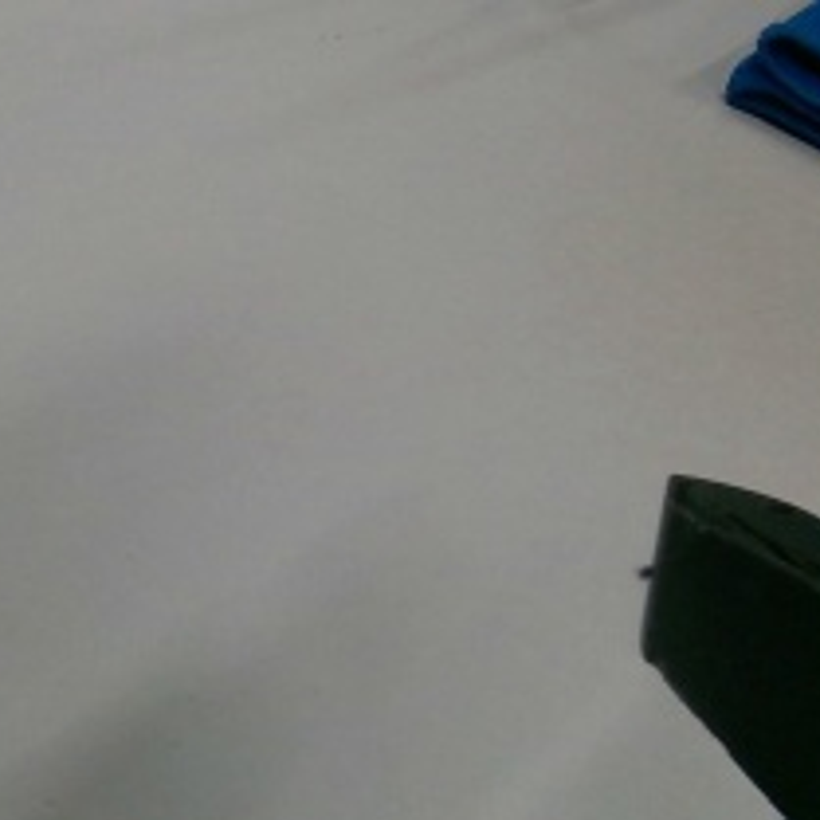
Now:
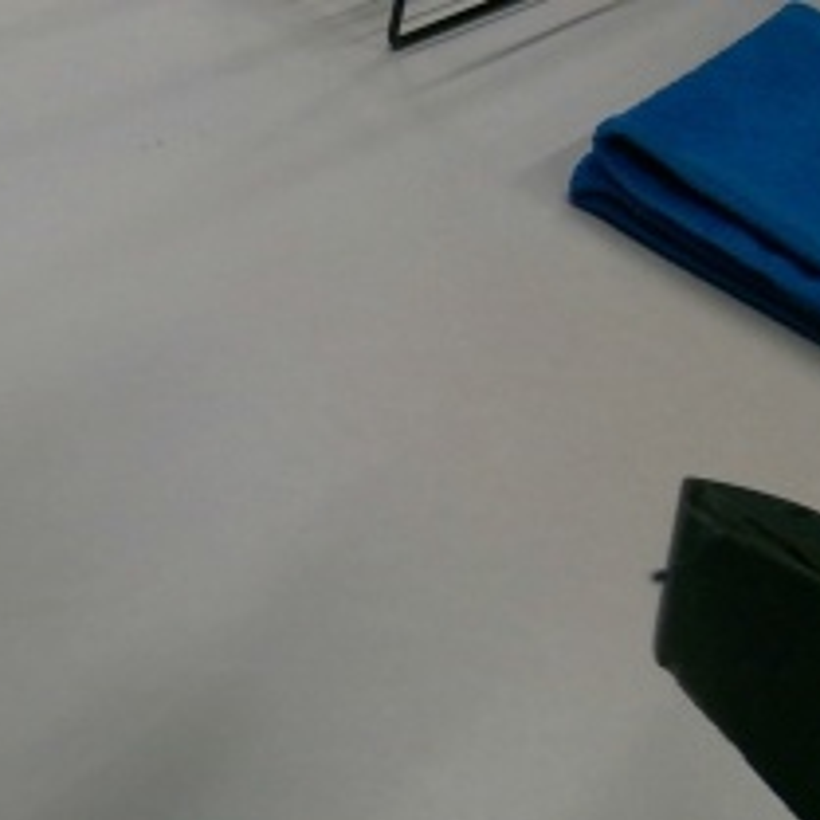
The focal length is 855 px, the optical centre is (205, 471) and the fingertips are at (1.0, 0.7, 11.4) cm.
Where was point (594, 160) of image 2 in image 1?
[756, 62]
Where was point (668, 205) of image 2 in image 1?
out of view
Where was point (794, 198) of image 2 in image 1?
out of view
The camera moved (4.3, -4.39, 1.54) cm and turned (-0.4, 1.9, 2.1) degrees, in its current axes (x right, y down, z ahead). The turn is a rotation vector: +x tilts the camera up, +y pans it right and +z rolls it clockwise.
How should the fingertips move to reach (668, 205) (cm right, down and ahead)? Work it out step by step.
Match in image 1: out of view, so can't triangulate
Estimated depth: about 24.2 cm
Right of the camera: about 13.3 cm
Down from the camera: about -7.6 cm
Offset = (right, down, depth) - fingertips = (13.3, -7.6, 24.2) - (1.0, 0.7, 11.4) = (12.3, -8.3, 12.8) cm
Is that point where the fingertips would close? no
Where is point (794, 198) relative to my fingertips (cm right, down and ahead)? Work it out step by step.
Match in image 1: out of view, so can't triangulate
Estimated depth: about 24.6 cm
Right of the camera: about 17.2 cm
Down from the camera: about -8.0 cm
Offset = (right, down, depth) - fingertips = (17.2, -8.0, 24.6) - (1.0, 0.7, 11.4) = (16.2, -8.7, 13.2) cm
Is that point where the fingertips would close? no
